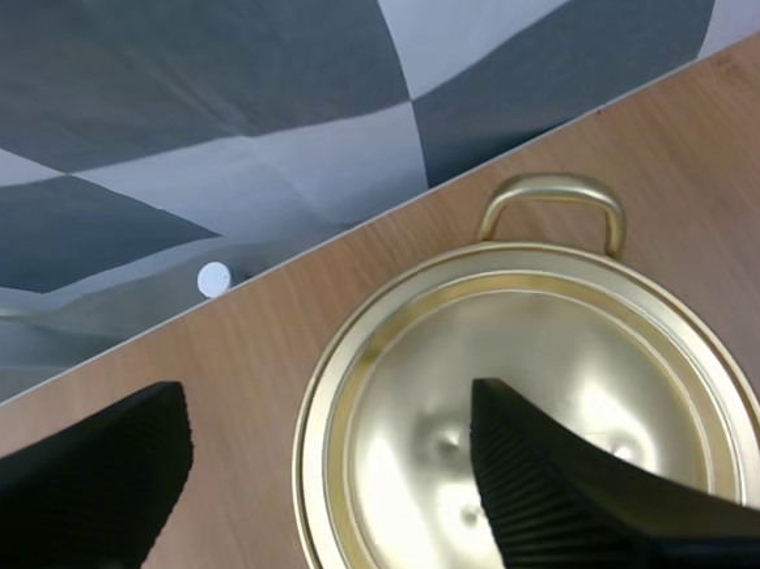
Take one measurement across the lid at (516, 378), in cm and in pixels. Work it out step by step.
True size ~ 16.0 cm
Endpoints: (296, 435), (708, 329)
Size in the image = sqrt((708 - 296)**2 + (435 - 329)**2) = 425 px
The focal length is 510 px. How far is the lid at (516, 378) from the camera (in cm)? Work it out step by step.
Distance = focal length * true size / size in the image = 510 * 16.0 / 425 = 19.2 cm
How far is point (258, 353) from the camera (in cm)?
28.7
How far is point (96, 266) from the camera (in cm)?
35.8
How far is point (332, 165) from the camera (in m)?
0.269
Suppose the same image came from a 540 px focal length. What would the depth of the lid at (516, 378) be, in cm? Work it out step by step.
Distance = focal length * true size / size in the image = 540 * 16.0 / 425 = 20.3 cm
